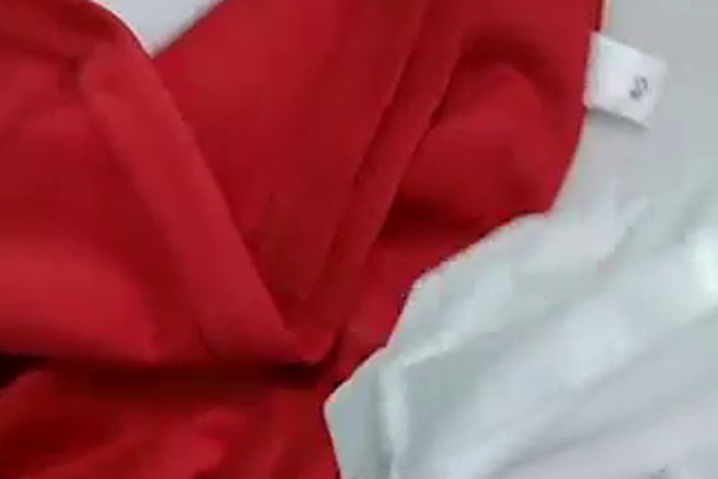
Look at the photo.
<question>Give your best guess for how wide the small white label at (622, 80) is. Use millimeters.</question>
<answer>16 mm.</answer>
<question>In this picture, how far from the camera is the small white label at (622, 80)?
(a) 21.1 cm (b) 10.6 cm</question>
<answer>(a)</answer>
